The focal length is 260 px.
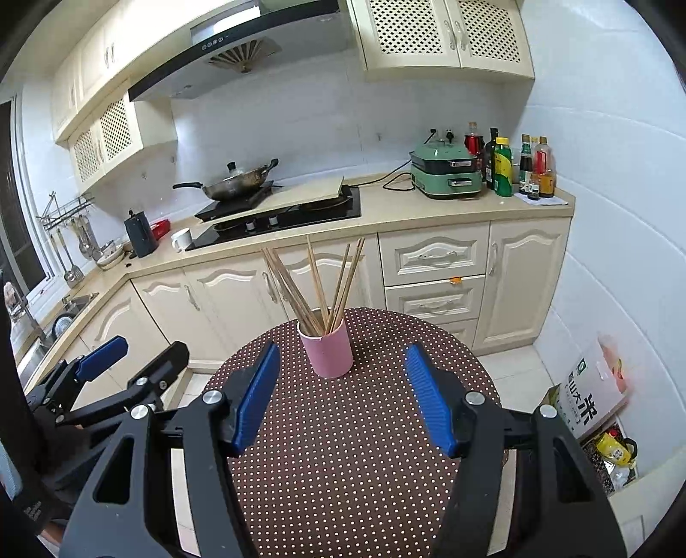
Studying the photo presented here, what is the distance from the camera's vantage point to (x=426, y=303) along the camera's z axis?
0.996 metres

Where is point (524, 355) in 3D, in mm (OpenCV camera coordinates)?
(955, 396, 1111)

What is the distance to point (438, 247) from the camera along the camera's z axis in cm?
86.2

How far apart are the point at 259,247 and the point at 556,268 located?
1210 mm

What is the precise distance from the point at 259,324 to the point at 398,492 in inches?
37.56

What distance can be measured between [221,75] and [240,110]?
25.1 centimetres

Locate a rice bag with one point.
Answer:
[592, 395]

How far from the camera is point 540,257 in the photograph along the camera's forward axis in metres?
0.845

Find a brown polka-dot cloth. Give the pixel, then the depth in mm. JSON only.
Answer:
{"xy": [352, 451], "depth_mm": 335}

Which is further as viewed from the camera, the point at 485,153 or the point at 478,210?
the point at 485,153

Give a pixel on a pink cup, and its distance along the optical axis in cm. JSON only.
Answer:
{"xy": [327, 352], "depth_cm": 42.3}

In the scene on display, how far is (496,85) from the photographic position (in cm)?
90.7

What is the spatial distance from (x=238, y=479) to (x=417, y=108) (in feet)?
4.846

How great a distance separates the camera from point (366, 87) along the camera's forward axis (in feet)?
3.369

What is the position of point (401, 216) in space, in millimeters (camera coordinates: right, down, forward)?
(195, -207, 835)

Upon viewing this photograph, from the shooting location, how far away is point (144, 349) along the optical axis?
41.94 inches

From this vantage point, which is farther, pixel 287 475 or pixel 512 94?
pixel 512 94

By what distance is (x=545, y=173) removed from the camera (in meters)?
0.768

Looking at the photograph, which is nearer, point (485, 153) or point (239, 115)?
point (485, 153)

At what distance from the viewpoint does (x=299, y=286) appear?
3.226 ft
